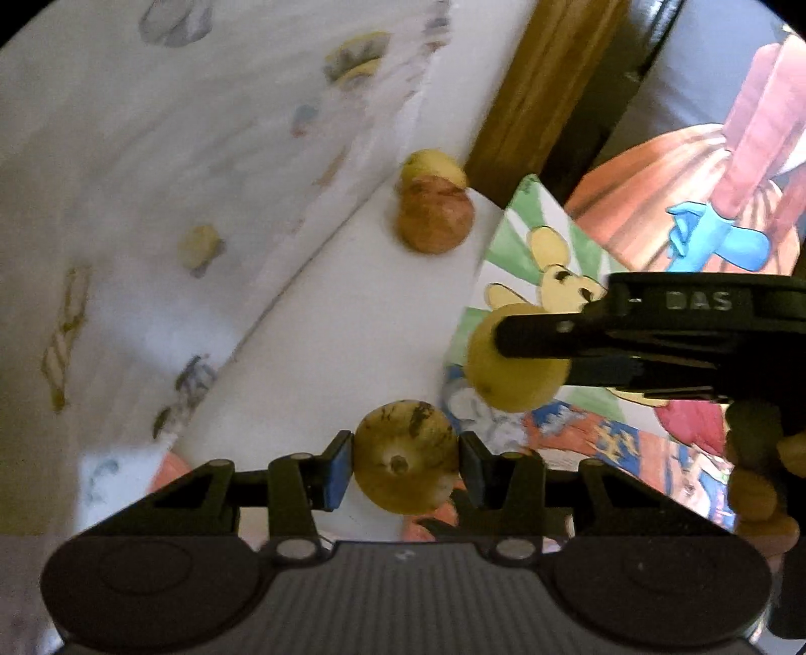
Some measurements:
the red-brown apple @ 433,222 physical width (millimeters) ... 60
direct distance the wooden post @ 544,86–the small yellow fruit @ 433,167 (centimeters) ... 13.9
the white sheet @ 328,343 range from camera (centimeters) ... 22.9
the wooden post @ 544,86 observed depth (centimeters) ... 26.8
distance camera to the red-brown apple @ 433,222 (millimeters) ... 278
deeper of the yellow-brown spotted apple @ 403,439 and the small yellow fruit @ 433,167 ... small yellow fruit
